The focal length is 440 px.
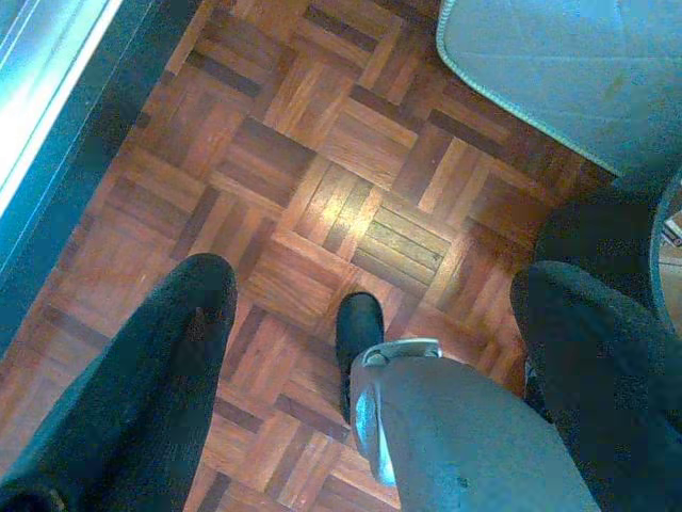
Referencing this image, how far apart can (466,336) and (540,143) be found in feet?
1.027

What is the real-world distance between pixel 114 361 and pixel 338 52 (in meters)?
0.669

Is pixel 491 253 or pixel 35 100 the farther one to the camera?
pixel 491 253

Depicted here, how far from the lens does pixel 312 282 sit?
649mm

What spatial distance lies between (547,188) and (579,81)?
0.606ft

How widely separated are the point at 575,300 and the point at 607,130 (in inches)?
23.36

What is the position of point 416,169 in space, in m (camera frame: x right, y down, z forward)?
(0.109, -0.130, 0.654)

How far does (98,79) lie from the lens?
1.788 feet

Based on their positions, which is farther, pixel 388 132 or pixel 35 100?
pixel 388 132

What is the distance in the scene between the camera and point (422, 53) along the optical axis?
2.127 feet

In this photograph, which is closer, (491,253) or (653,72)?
(653,72)

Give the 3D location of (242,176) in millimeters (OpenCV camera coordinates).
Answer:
(-151, -118, 646)

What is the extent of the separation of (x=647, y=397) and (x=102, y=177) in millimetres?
715

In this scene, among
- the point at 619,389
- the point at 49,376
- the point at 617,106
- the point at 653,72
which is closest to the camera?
the point at 619,389

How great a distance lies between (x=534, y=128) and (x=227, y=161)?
0.464 m

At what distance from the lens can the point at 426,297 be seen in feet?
2.151

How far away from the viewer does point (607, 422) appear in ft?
0.225

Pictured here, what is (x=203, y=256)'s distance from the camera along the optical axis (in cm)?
9.6

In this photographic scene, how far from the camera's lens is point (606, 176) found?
0.655 metres

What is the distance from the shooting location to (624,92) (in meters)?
0.477

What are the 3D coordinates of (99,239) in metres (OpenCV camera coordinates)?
(-0.358, -0.024, 0.635)

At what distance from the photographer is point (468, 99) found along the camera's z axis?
651mm

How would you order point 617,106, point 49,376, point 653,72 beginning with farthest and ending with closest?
point 49,376, point 617,106, point 653,72
